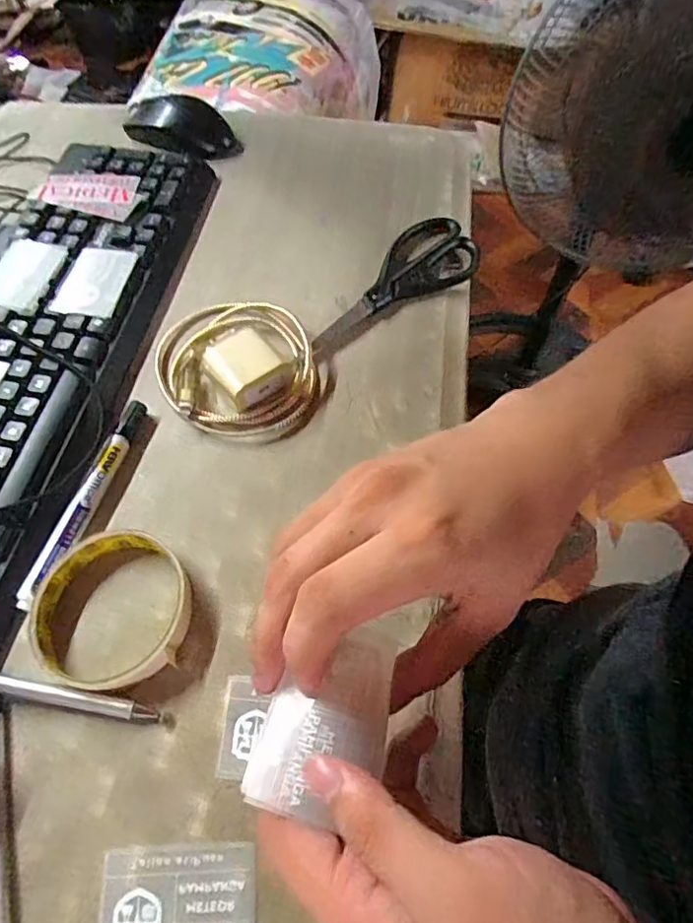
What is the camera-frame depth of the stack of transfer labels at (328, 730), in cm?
19.4
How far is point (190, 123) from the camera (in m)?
0.505
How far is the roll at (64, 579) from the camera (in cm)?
29.2
